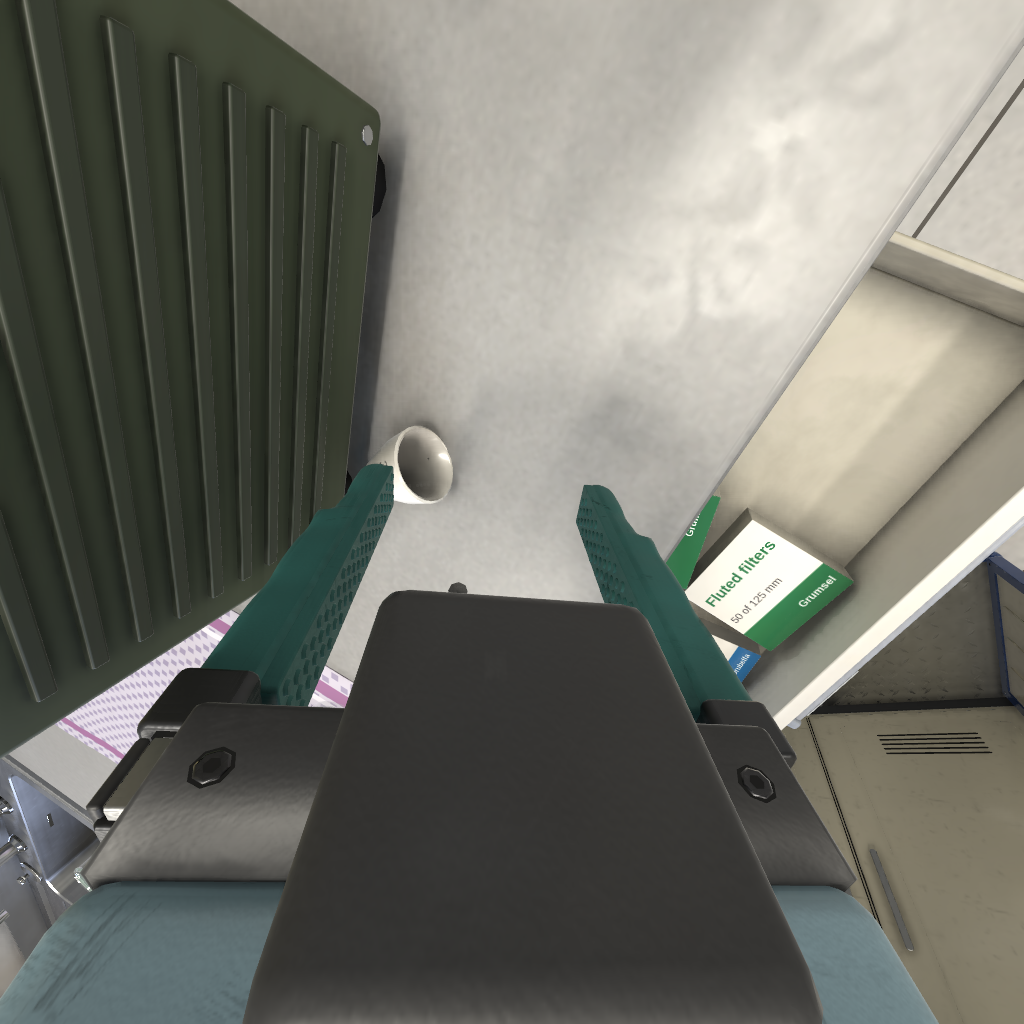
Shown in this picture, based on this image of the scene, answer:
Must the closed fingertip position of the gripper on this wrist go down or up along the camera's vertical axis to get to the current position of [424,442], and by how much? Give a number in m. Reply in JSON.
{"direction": "up", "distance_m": 0.036}

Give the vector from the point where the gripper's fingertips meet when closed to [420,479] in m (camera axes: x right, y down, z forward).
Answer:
(-0.049, -0.014, 0.111)

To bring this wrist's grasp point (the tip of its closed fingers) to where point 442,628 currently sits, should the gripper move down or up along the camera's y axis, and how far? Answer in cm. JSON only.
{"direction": "down", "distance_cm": 1.9}

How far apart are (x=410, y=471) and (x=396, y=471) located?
4.6 cm

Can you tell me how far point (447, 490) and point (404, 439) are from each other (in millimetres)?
40

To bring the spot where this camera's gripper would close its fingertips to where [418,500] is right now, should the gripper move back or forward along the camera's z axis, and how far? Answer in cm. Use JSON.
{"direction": "forward", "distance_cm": 7.8}

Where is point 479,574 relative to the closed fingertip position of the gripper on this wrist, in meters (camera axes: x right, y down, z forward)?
(-0.013, 0.049, 0.130)

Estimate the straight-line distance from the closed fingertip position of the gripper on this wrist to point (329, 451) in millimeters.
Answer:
124

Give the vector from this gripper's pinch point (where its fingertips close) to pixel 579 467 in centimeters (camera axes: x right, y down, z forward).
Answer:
(4.7, -1.9, 7.9)

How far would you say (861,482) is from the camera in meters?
0.488

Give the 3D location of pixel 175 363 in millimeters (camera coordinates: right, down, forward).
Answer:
(-114, -50, 149)

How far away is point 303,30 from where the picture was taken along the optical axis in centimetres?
21.0

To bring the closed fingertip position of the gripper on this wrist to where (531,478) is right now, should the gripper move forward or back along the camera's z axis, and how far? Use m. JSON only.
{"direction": "forward", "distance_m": 0.091}

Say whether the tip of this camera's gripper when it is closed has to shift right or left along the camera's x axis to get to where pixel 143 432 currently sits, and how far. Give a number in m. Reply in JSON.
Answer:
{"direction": "left", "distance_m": 0.115}

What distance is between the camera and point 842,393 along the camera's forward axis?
463 mm

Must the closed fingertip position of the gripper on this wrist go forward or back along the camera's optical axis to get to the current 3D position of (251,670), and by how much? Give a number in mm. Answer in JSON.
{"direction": "back", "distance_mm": 94}

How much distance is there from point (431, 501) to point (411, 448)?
4.2 centimetres

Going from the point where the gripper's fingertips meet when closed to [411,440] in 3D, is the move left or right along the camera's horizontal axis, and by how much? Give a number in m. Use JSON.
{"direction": "left", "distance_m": 0.052}

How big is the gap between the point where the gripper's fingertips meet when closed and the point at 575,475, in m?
0.095

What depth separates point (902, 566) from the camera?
443 mm
